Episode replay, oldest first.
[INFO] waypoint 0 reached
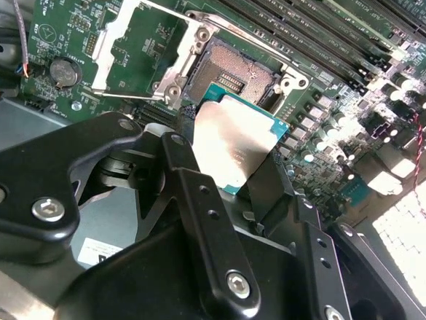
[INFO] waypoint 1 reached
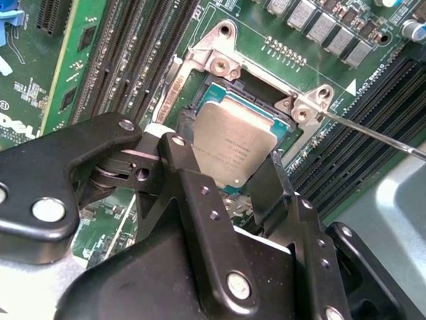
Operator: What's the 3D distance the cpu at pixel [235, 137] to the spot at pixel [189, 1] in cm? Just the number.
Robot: 6.4
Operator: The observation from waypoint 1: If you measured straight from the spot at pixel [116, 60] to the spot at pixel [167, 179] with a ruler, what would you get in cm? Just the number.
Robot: 6.8
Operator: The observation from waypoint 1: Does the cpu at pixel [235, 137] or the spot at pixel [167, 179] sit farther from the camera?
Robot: cpu at pixel [235, 137]
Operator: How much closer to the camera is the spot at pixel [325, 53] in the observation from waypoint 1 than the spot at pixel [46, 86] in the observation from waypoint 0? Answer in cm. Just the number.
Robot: 9.0
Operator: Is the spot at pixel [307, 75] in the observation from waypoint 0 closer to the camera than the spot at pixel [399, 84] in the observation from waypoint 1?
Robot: No
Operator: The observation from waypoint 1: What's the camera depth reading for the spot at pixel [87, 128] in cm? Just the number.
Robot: 9.2
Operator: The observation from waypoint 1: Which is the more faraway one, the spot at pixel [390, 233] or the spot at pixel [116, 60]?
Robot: spot at pixel [390, 233]
